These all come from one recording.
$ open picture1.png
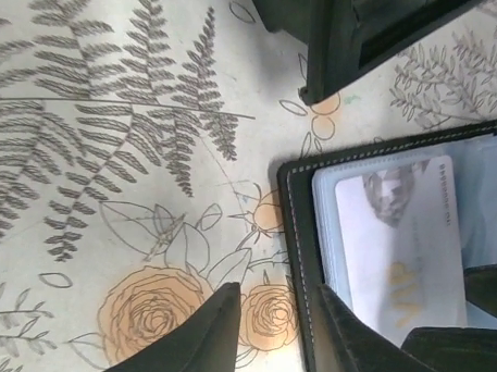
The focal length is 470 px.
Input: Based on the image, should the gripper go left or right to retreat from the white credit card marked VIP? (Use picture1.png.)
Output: left
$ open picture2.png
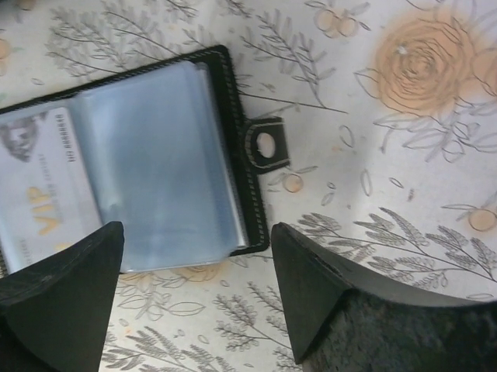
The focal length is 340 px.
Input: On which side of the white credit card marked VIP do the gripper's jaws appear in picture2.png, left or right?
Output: right
